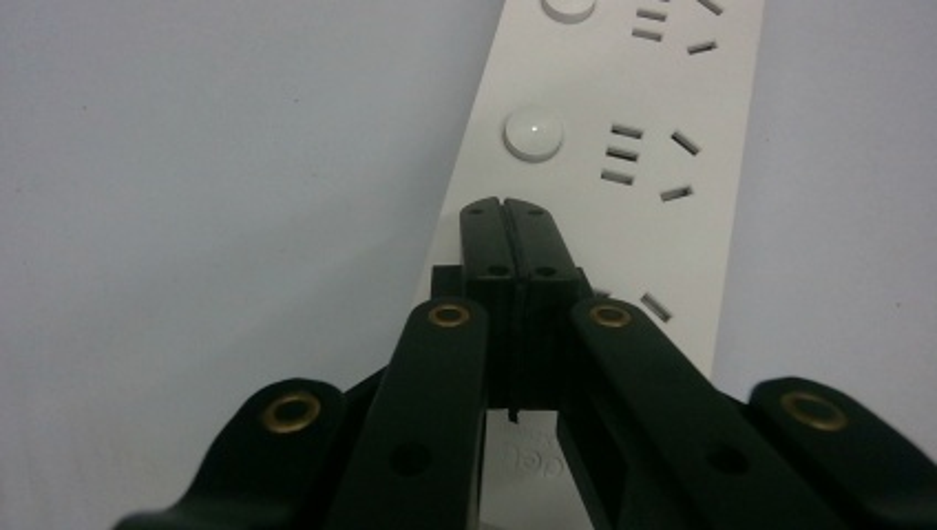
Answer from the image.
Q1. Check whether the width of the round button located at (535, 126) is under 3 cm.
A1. yes

